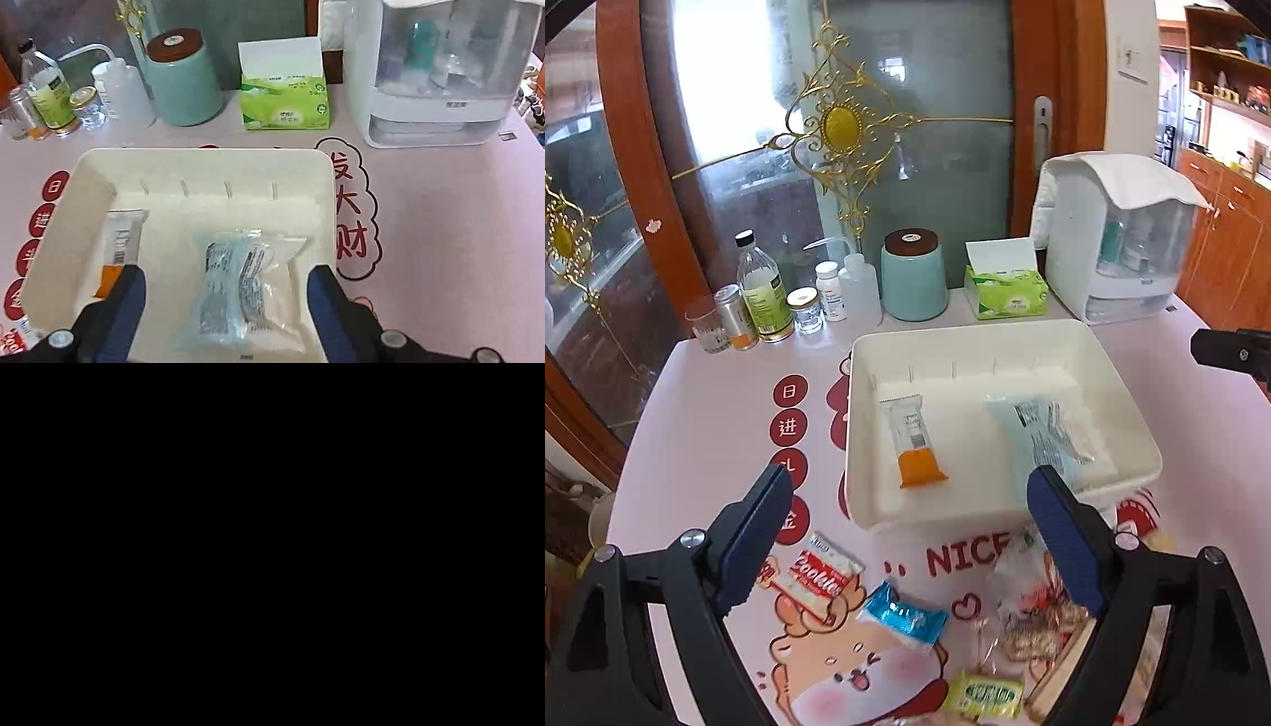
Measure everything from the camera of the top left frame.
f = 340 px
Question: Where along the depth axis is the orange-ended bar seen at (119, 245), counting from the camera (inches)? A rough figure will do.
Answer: In camera coordinates, the orange-ended bar seen at (119, 245) has a depth of 16 inches.

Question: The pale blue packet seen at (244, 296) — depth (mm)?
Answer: Looking through the camera, the pale blue packet seen at (244, 296) is about 323 millimetres away.

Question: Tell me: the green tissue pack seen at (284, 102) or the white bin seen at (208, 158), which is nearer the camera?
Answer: Comparing how far the green tissue pack seen at (284, 102) and the white bin seen at (208, 158) are from the camera, the nearer is the white bin.

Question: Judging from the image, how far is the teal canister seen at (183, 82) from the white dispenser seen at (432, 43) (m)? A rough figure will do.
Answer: The direct distance between the teal canister seen at (183, 82) and the white dispenser seen at (432, 43) works out to 0.35 metres.

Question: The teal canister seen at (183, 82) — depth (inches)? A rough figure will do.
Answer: Relative to the camera, the teal canister seen at (183, 82) sits at a depth of 19 inches.

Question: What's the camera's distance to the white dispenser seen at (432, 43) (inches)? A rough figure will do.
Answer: Seen from the camera, the white dispenser seen at (432, 43) lies at a depth of 13 inches.

